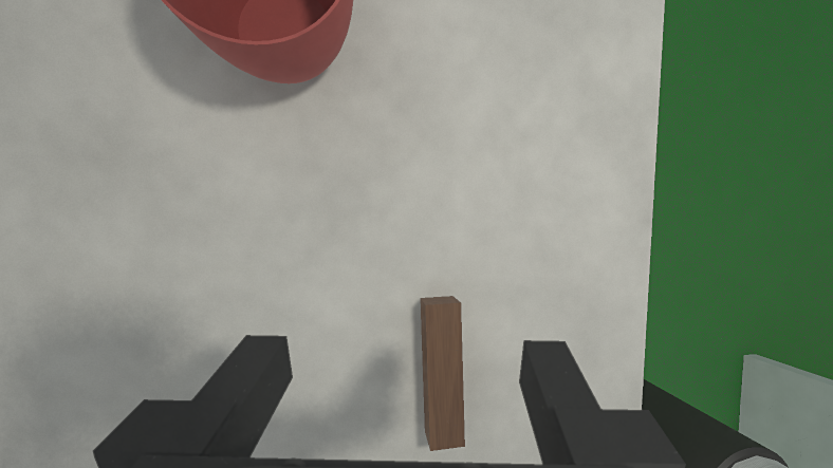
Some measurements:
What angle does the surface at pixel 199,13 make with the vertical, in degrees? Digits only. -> 11
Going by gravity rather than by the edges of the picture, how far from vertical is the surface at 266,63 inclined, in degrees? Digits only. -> 3
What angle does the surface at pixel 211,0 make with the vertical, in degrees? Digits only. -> 16
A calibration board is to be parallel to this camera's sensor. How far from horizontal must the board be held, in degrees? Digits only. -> 7
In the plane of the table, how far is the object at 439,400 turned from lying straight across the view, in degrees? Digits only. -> 88
